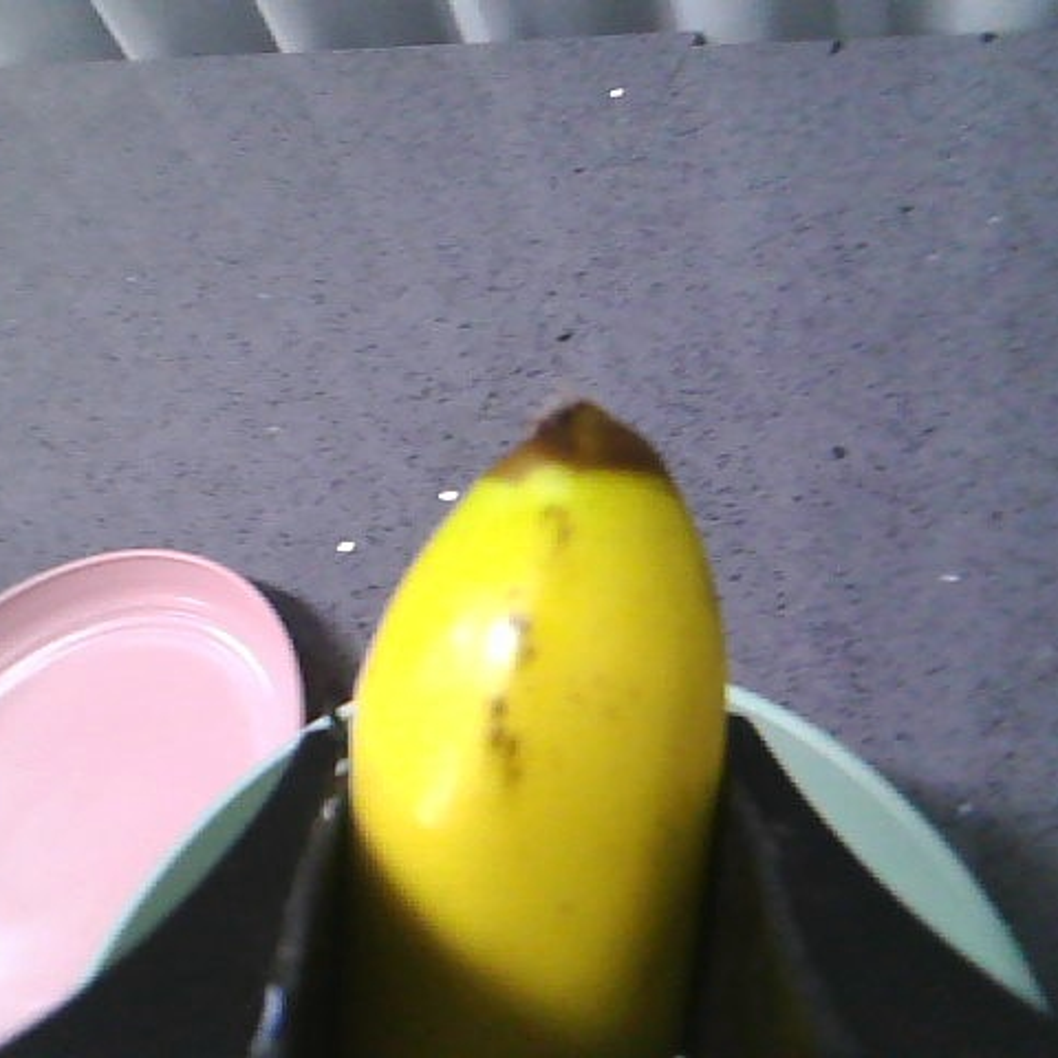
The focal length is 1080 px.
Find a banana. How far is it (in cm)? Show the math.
Position in the image: (541, 721)
Endpoints: (353, 726), (724, 739)
Size in pixels = sqrt((724 - 353)**2 + (739 - 726)**2) = 371 px
Physical size ~ 3.2 cm
Depth = focal length * physical size / size in pixels = 1080 * 3.2 / 371 = 9.3 cm
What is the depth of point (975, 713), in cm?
30.0
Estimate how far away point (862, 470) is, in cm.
35.8
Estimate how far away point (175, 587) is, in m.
0.400
